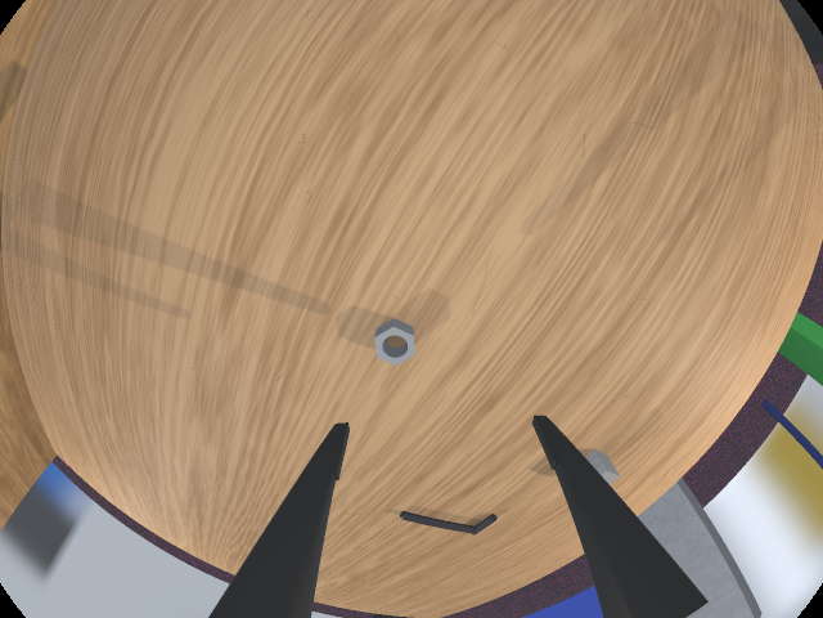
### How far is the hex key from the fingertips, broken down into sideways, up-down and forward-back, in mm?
20 mm to the right, 175 mm down, 46 mm forward

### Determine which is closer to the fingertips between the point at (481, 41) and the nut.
the nut

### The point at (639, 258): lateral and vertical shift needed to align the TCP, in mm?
121 mm to the right, 66 mm up

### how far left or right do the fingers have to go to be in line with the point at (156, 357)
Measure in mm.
197 mm to the left

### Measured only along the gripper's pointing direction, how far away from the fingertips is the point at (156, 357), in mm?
about 44 mm

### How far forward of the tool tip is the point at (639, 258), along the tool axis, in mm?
about 49 mm

